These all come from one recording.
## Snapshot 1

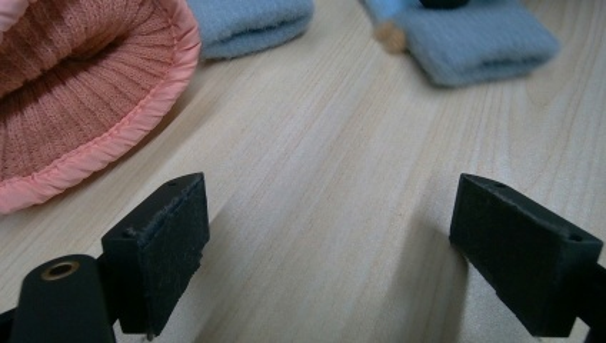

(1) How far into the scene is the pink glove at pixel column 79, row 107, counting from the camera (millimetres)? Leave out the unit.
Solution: 100
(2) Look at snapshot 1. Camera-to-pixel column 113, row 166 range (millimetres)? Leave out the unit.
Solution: 115
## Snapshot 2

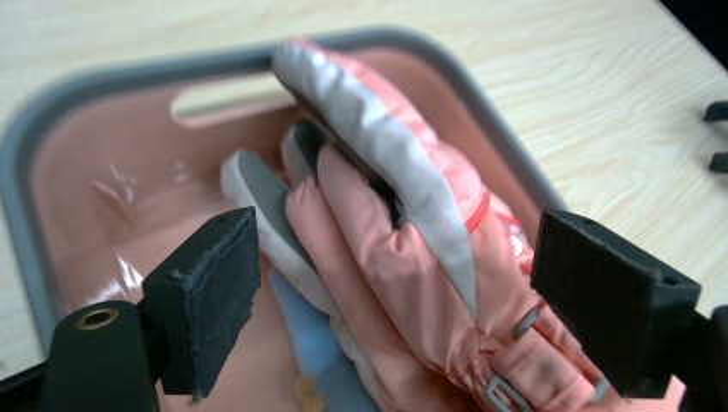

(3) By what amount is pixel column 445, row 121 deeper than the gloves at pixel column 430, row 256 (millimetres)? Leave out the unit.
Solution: 91
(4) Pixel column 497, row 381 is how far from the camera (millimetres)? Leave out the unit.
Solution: 128
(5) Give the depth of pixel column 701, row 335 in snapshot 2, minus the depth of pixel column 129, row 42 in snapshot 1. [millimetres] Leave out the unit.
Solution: -43
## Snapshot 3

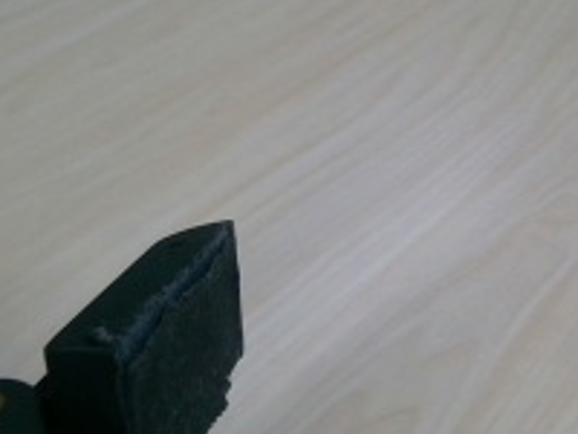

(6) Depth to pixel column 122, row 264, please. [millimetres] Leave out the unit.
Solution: 297
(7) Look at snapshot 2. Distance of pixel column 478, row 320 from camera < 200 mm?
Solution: Yep.
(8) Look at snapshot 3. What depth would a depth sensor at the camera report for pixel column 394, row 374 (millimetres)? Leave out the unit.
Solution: 263
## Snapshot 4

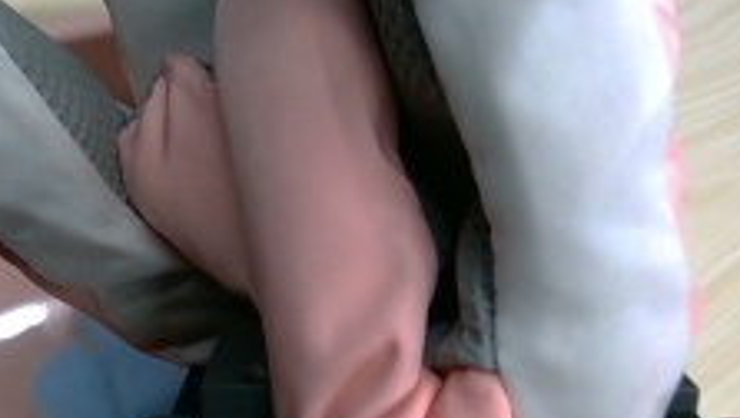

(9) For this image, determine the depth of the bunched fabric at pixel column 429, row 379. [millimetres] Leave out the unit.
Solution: 72
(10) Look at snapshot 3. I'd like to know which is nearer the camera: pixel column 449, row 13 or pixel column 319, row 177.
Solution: pixel column 319, row 177
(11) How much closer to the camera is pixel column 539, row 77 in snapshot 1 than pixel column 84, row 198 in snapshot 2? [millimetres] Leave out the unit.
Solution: 22
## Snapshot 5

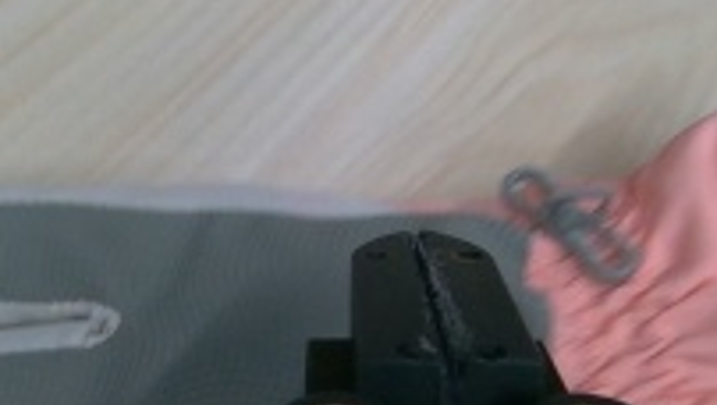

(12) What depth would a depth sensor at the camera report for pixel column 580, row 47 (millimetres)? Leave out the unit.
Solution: 190
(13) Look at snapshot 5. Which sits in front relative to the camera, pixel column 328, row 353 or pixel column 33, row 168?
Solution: pixel column 328, row 353
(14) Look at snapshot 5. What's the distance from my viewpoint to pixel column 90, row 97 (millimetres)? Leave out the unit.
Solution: 178
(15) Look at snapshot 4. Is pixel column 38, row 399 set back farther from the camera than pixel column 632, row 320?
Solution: Yep.
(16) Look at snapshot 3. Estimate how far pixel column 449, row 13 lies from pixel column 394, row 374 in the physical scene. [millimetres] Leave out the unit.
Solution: 254
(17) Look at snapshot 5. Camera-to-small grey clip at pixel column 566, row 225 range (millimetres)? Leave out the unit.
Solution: 169
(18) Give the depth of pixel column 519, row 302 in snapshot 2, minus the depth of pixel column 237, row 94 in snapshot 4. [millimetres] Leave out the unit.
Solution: 41
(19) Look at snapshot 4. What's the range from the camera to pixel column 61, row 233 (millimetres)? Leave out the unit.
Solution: 88
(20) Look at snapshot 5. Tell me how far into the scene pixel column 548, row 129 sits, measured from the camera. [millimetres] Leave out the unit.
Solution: 182
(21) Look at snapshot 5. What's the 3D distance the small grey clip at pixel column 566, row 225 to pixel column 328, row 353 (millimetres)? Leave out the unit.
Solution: 92
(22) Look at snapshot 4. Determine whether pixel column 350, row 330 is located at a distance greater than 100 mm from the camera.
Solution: Nope.
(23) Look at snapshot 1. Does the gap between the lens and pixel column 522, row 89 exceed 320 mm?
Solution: Nope.
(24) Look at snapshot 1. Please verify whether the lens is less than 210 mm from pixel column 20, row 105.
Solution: Yep.
